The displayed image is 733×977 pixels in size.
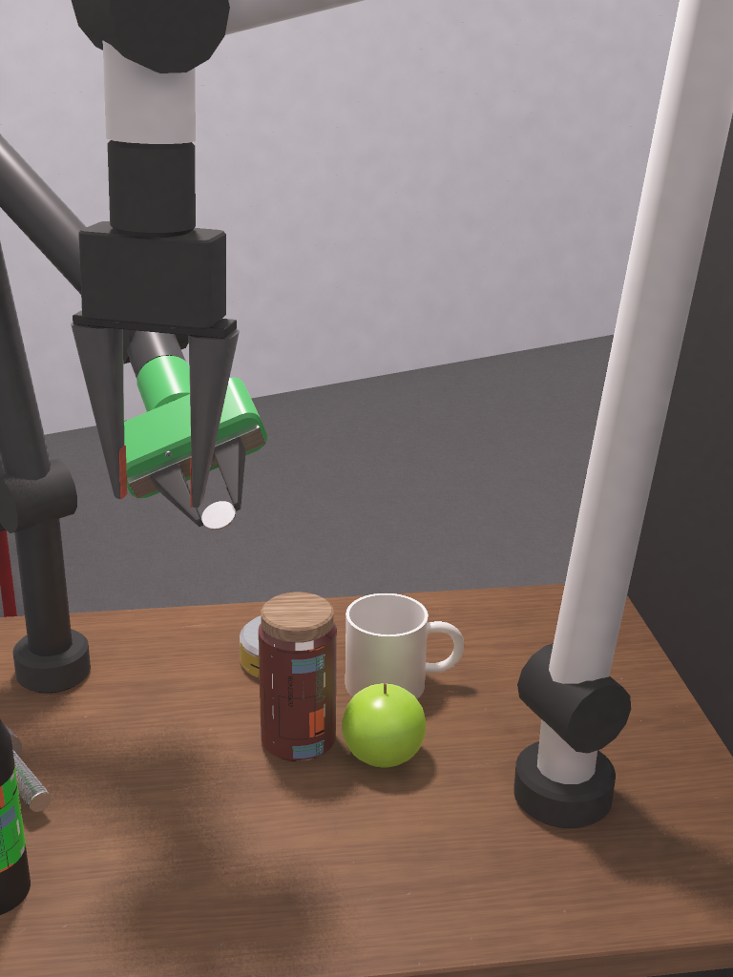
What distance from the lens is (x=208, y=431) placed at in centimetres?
72.6

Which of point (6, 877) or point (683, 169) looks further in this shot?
point (6, 877)

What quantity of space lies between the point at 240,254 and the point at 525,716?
2.83 metres

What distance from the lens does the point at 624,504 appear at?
36.30 inches

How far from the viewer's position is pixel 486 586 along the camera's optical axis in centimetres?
293.6

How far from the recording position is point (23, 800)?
3.363 feet

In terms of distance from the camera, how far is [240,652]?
123.1 centimetres

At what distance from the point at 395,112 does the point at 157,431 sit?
314.9cm

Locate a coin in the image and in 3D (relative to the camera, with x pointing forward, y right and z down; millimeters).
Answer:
[219,515], at (878, -105, 19)

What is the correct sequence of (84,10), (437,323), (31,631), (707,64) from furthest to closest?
(437,323) > (31,631) > (707,64) > (84,10)

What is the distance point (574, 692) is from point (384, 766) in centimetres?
19.7

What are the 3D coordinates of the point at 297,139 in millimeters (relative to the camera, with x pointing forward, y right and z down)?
(3722, -210, -1057)

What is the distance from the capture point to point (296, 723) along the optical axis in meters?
1.08

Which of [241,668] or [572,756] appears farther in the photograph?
[241,668]

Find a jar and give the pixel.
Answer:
(298, 675)

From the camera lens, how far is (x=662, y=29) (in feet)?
13.81

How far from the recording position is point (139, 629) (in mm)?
1294

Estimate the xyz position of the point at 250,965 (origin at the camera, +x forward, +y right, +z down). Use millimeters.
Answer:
(891, -84, 346)

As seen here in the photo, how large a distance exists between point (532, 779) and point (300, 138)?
9.891ft
